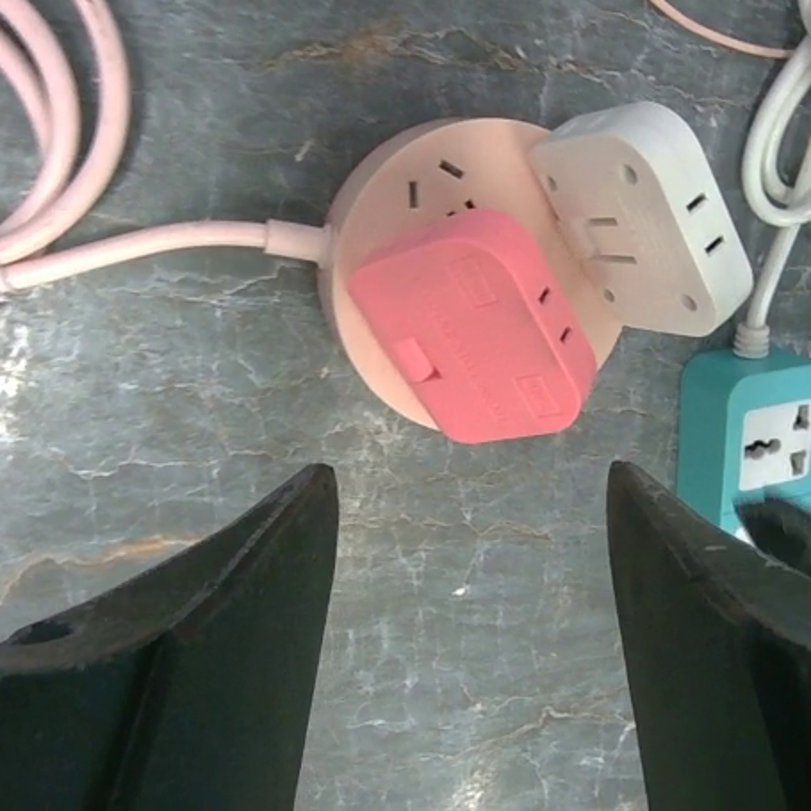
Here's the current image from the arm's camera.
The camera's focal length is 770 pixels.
* **the white plug @ (621, 161) len (cm):** 7
* **the blue plug @ (753, 419) camera distance (cm):** 29
* **distance between the pink plug @ (458, 298) and the blue plug @ (753, 419) (cm):** 14
